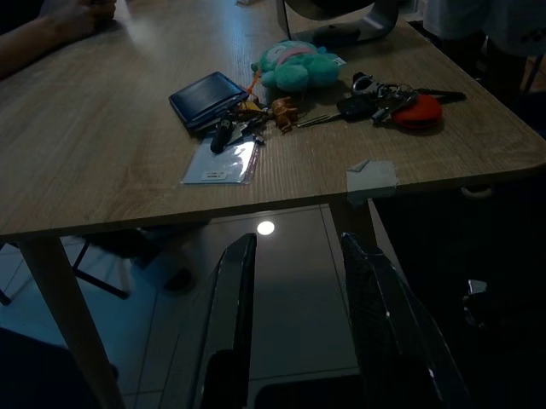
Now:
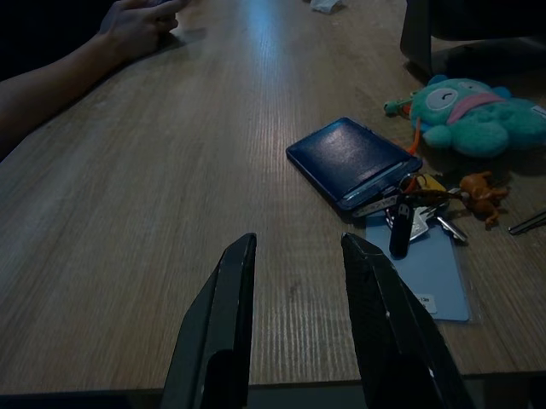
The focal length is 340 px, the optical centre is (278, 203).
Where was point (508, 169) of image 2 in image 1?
[314, 101]
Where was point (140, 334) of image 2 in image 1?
[28, 205]
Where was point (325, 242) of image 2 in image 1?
[171, 148]
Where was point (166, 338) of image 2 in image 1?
[45, 206]
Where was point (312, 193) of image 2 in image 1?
[176, 122]
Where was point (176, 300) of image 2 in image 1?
[58, 186]
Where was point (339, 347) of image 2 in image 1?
[156, 201]
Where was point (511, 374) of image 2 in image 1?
[256, 207]
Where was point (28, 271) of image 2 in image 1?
out of view
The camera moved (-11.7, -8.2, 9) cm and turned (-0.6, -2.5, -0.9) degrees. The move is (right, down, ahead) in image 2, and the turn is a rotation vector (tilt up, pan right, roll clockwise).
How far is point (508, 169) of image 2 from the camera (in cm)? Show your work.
In image 1: (314, 101)
Lens distortion: small
Corrected for the turn = (314, 101) rotated by (0.6, 2.5, 0.9) degrees = (331, 97)
Shift in x = 331 - 508 = -177 px
Pixels from centre = 331 - 278 = 53 px
Depth = (focal length * move right - pixels from centre * move ahead) / shift = (340 * (-11.7) - 53 * 9) / (-177) = (-3978 - 477) / (-177) = -4455 / (-177) = 25.2 cm
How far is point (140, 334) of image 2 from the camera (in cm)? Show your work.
In image 1: (28, 205)
Lens distortion: too large to triangulate
Depth: about 19.9 cm
